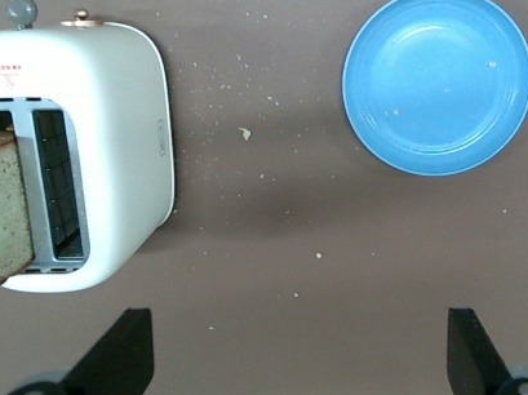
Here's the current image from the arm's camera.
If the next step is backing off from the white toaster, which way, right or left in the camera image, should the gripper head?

right

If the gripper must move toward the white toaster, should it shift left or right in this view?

left

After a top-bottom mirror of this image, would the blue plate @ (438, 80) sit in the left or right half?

right

